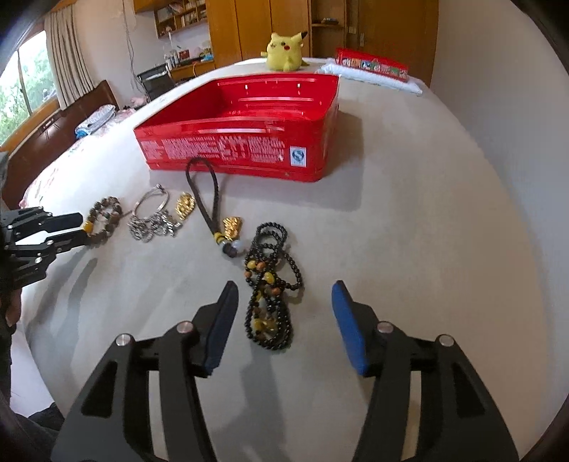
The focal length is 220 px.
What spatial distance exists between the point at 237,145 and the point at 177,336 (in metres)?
0.180

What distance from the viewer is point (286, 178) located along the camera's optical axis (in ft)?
0.709

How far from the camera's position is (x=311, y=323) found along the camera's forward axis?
130mm

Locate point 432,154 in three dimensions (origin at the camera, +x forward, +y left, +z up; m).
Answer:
(0.253, -0.215, 0.115)

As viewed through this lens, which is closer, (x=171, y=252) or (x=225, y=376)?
(x=225, y=376)

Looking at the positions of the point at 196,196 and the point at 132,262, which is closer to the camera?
the point at 132,262

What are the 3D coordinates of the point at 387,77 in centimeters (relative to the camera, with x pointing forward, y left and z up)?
(53.4, -34.1, 52.1)

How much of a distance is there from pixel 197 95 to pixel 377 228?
0.367 meters

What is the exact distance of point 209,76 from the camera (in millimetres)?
671

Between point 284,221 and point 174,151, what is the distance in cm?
16.1

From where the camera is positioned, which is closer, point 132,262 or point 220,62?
point 132,262

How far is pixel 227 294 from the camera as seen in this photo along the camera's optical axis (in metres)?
0.102

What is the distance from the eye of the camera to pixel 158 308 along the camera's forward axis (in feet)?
0.451

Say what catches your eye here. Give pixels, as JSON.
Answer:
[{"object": "black bead necklace", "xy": [270, 281]}, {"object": "black braided cord", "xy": [206, 192]}]

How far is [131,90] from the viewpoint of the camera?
6.088 ft

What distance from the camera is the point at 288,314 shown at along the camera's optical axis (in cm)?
13.4

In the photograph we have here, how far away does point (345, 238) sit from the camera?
0.169 metres

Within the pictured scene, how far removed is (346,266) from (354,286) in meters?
0.017
